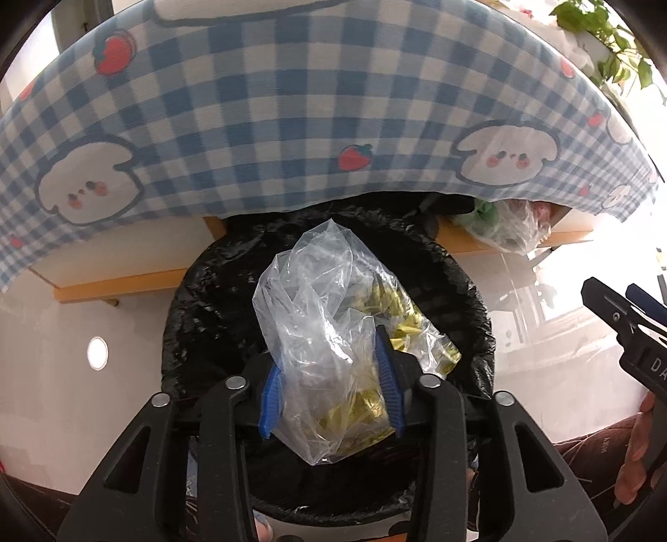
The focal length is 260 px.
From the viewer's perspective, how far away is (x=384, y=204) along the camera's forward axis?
0.785ft

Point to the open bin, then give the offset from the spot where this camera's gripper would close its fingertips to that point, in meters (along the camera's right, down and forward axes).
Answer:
(200, 300), offset (-0.110, -0.012, 0.065)

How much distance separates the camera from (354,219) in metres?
0.235

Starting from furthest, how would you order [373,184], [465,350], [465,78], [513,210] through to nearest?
[513,210]
[465,350]
[373,184]
[465,78]

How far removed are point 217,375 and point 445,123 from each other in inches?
11.21

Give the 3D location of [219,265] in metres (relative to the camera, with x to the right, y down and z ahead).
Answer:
(-0.096, -0.007, 0.205)

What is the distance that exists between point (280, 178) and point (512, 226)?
319mm

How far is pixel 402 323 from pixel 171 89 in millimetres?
171

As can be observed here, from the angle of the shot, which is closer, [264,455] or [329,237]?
[329,237]

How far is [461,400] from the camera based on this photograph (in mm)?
63

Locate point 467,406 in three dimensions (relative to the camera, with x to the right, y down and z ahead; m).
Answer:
(0.044, 0.043, 0.066)

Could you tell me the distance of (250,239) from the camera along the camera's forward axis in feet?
0.706

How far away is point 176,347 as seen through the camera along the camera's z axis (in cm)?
17.6

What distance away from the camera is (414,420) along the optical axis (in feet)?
0.200

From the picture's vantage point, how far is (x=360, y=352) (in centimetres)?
10.1

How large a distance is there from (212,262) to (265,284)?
0.123 metres

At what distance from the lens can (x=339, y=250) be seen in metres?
0.120

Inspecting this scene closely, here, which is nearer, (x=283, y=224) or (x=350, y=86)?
(x=350, y=86)

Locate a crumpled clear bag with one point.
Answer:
[316,292]
